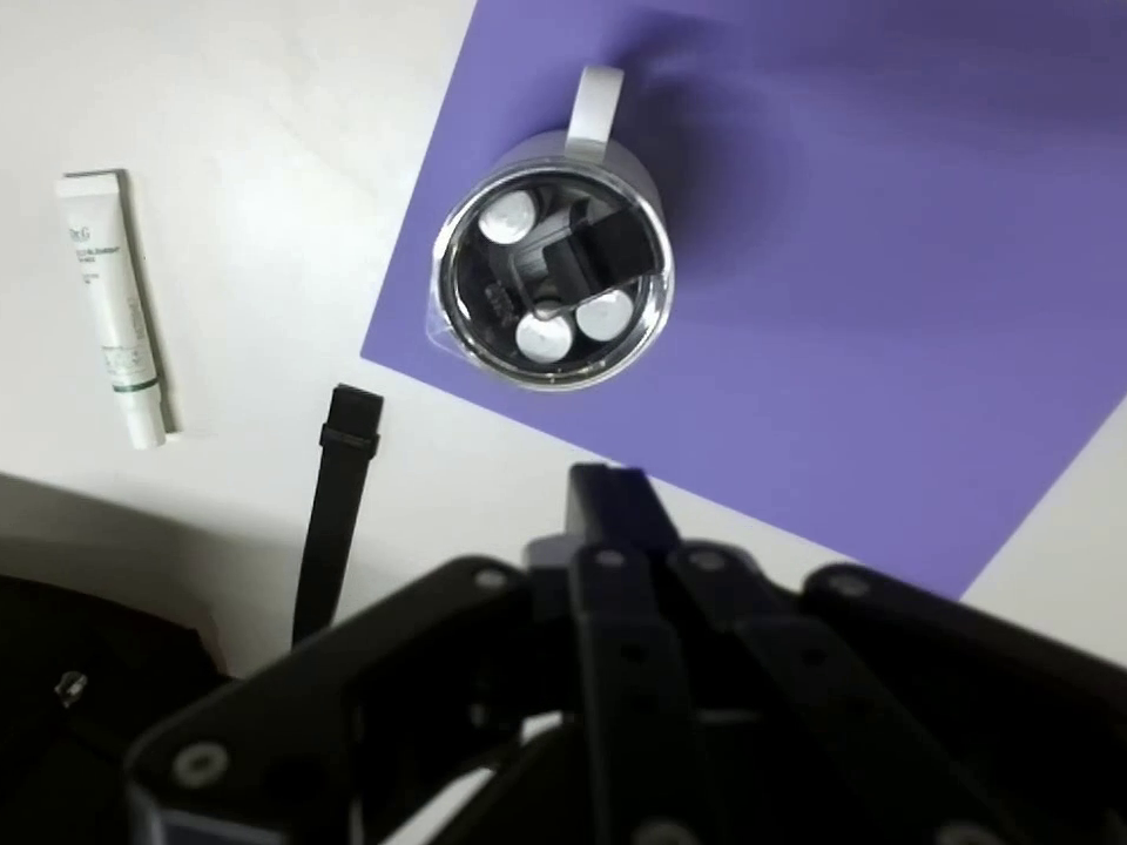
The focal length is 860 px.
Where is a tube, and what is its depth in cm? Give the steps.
Location: (112, 293)
Endpoints: (85, 175), (139, 449)
Size in pixels = √((139 − 85)² + (449 − 175)²) = 279 px
Actual size ≈ 14.2 cm
Distance from the camera = focal length × actual size / size in pixels = 860 × 14.2 / 279 = 43.8 cm
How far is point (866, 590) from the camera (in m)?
0.119
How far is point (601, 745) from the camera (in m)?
0.081
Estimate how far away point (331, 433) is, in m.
0.456
